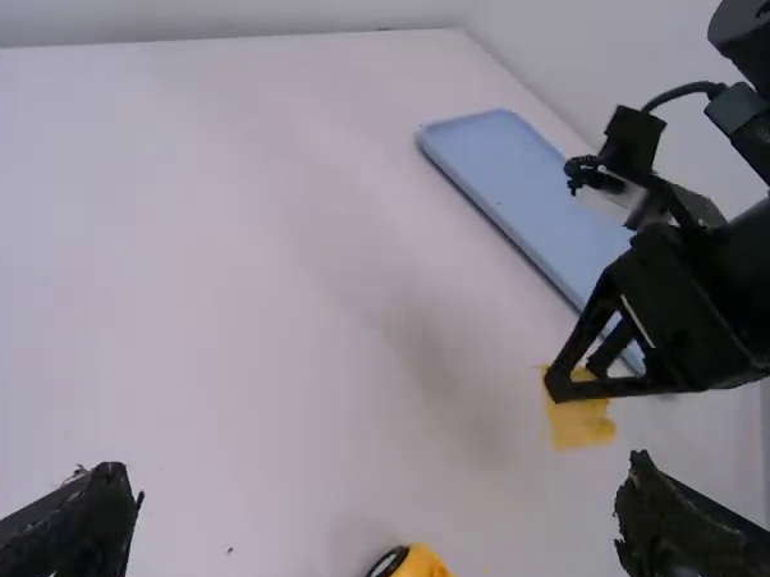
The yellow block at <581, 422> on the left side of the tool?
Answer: No
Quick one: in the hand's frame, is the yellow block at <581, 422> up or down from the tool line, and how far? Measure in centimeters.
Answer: The gripper should go 10.0 cm down.
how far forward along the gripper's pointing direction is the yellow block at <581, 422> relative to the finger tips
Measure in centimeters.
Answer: Estimated 14.5 cm.
